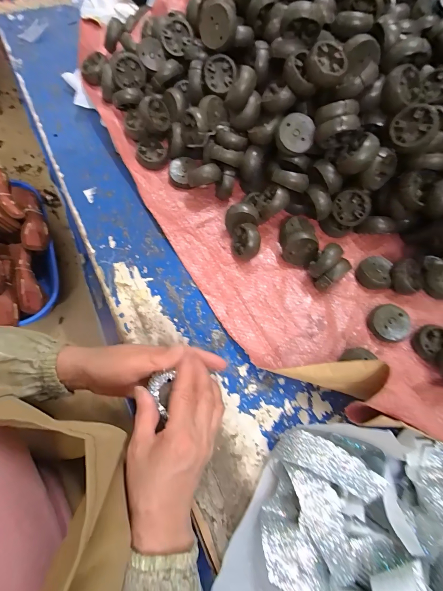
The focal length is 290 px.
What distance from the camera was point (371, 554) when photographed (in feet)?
0.89

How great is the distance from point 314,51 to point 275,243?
0.783 ft

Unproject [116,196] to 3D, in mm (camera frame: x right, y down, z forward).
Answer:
(-168, -158, 466)

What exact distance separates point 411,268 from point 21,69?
0.78 meters

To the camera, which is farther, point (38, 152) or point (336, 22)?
point (38, 152)

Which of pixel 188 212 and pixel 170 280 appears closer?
pixel 170 280

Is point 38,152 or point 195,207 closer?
point 195,207

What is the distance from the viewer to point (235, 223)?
1.391 ft

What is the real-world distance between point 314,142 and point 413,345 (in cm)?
30.5

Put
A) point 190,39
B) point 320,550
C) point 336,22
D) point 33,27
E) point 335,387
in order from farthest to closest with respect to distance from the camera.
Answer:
point 33,27
point 190,39
point 336,22
point 335,387
point 320,550

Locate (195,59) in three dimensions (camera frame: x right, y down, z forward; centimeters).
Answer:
(-4.0, -35.4, 43.9)

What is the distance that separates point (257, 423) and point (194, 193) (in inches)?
14.08

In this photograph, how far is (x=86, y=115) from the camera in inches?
20.72

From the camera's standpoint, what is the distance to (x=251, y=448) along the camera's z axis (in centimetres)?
34.1

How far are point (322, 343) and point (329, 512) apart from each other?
184mm

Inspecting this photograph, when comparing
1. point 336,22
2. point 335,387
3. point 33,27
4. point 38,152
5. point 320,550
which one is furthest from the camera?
point 38,152

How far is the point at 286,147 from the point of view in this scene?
1.296 ft

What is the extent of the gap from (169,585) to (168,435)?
0.347 ft

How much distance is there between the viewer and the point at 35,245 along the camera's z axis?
0.95 m

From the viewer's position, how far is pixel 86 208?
45.3 cm

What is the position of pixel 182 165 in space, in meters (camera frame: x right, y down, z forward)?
(-0.062, -0.211, 0.474)

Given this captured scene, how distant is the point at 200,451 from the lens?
25.0 centimetres

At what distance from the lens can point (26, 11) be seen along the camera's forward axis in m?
0.63
